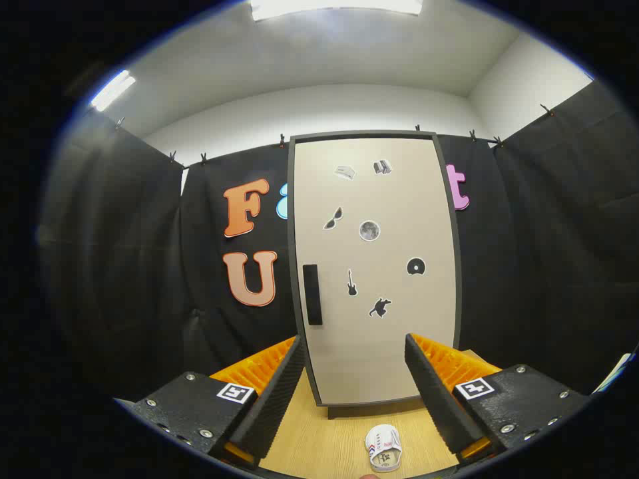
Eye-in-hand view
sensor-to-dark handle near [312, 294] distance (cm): 43.3
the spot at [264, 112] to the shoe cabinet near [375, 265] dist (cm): 160.0
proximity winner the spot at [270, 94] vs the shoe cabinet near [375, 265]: shoe cabinet near [375, 265]
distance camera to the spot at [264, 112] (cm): 136.2
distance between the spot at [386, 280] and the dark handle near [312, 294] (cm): 15.6
